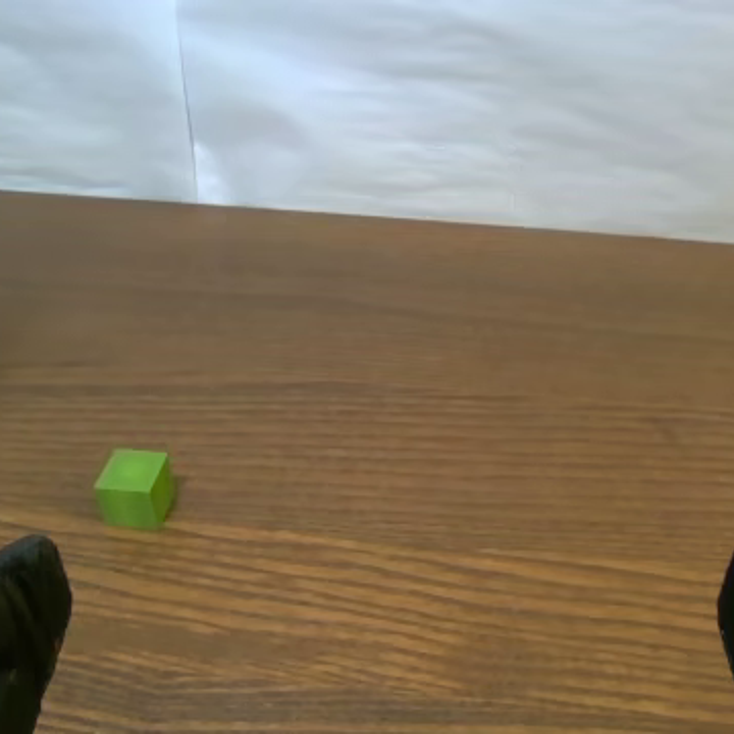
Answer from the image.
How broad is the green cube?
roughly 36 millimeters
